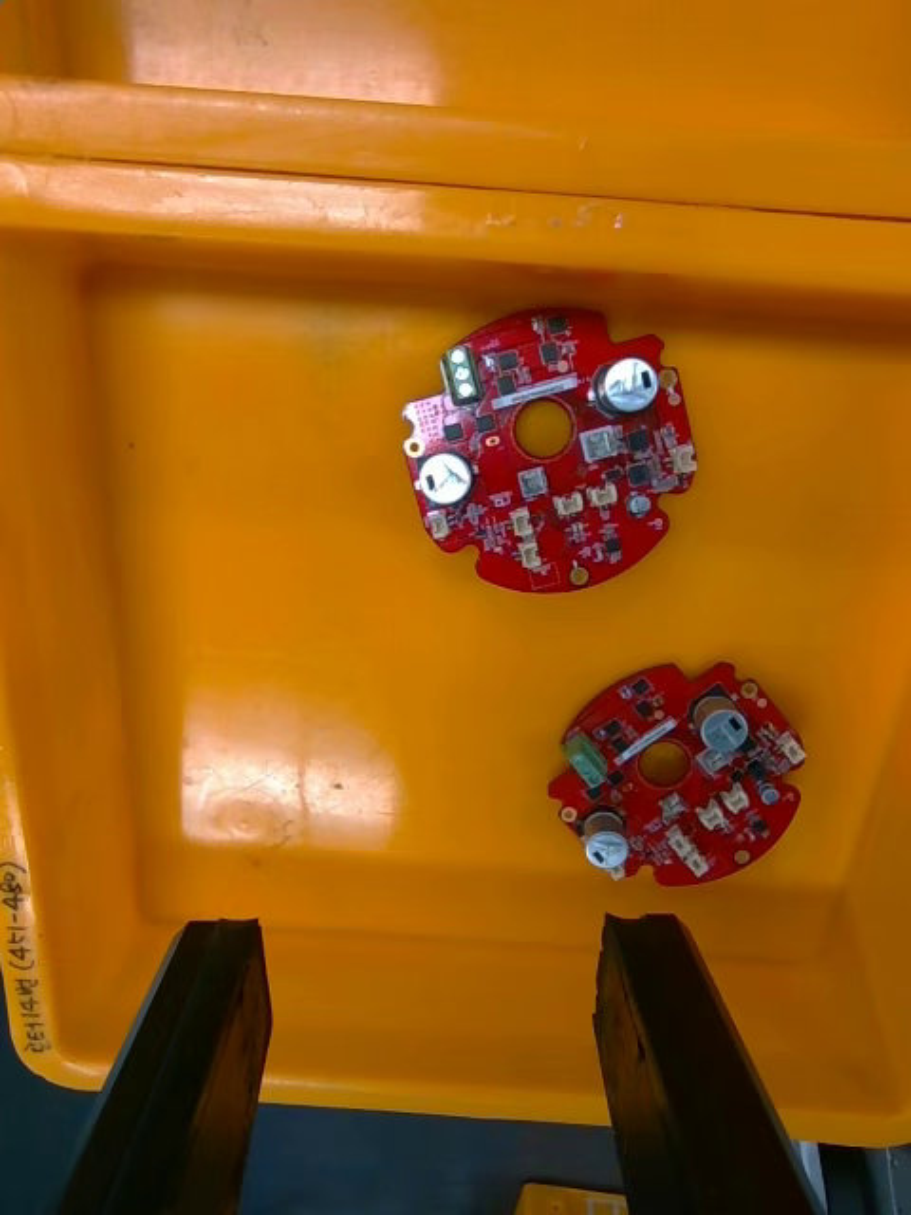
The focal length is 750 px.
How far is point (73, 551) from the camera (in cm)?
24.4
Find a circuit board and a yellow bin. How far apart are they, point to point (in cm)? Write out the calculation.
Circuit board: at (631, 428), depth ≈ 23.9 cm
Yellow bin: at (226, 617), depth ≈ 27.5 cm
Difference in the image plane ≈ 15.3 cm
Depth difference = 27.5 - 23.9 = 3.6 cm
Straight-line distance = √(difference in the image plane² + depth difference²) = √(15.3² + 3.6²) = 15.7 cm
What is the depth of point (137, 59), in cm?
21.4
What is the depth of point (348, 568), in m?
0.27
